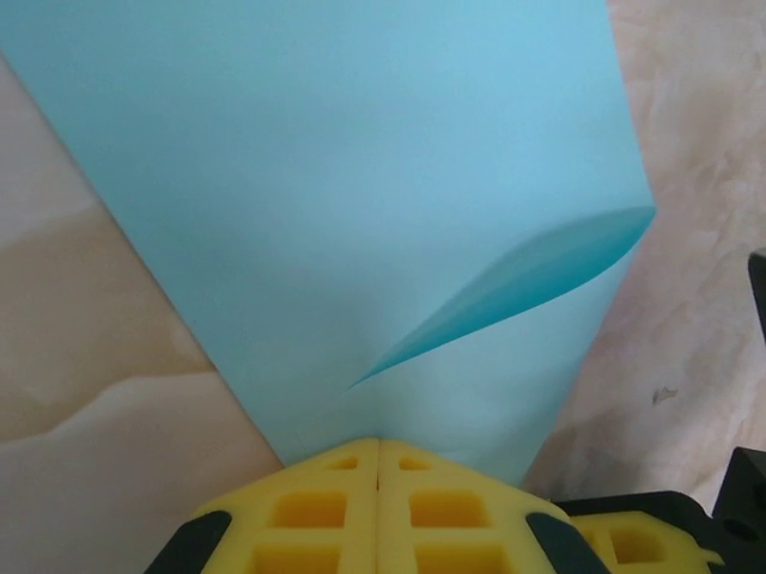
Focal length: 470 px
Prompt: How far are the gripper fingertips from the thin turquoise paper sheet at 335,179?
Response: 0.056 metres

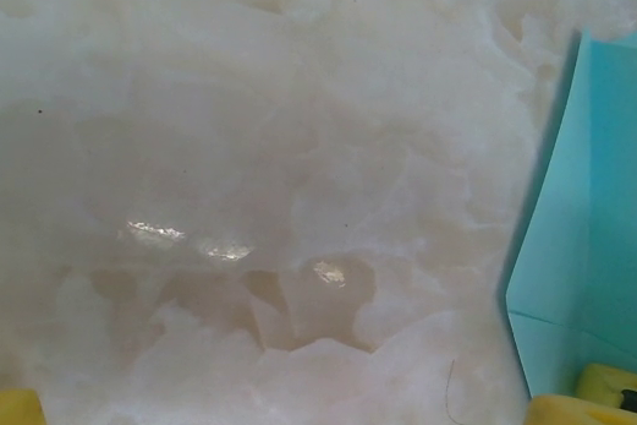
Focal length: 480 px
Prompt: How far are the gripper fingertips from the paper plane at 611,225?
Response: 0.150 metres

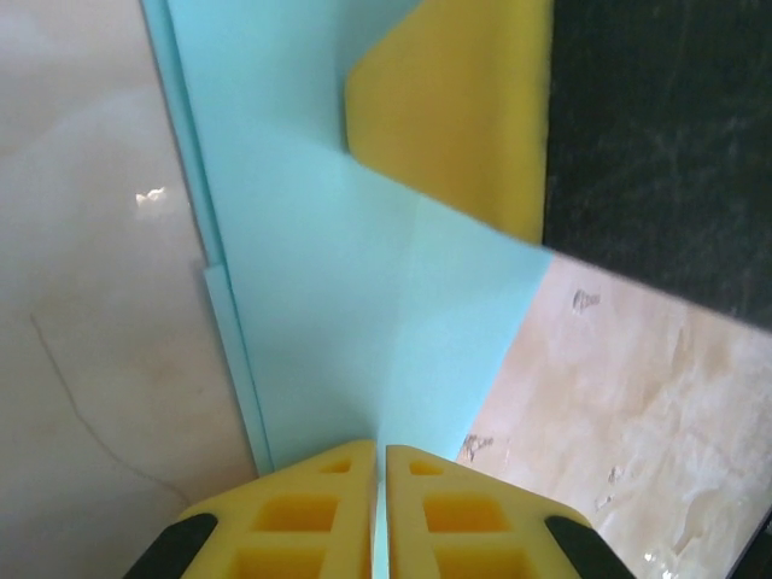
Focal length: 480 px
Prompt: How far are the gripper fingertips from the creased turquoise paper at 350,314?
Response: 0.032 metres

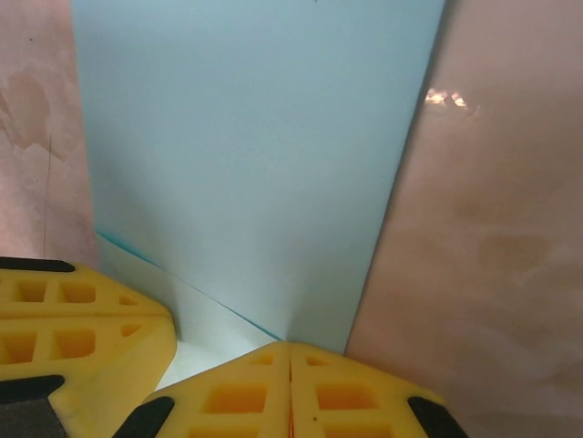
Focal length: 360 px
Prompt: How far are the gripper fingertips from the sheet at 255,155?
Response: 0.053 metres

